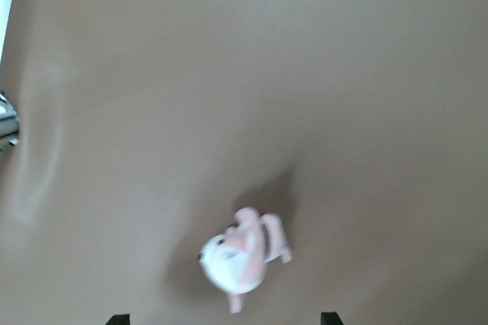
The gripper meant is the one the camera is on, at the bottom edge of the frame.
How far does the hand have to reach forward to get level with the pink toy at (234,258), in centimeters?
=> About 36.3 cm, forward only.
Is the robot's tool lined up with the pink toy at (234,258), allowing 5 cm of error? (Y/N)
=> N
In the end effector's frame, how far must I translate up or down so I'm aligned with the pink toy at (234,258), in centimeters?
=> The gripper should go 7.8 cm down.
